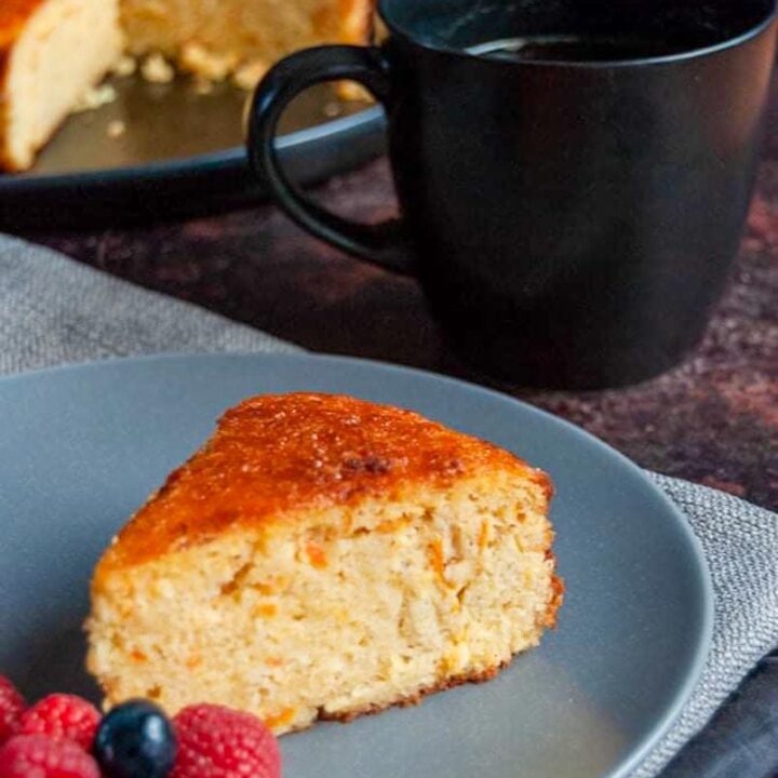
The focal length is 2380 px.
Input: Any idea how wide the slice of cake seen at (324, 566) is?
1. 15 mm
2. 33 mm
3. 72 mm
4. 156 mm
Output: 3
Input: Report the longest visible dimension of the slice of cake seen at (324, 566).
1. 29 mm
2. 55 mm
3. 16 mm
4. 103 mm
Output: 4
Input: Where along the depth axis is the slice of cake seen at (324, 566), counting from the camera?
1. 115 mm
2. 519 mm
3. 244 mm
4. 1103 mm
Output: 2
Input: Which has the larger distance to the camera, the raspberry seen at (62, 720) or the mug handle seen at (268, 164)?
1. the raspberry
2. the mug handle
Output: 2
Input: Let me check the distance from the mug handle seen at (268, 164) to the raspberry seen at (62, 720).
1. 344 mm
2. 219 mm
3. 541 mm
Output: 2
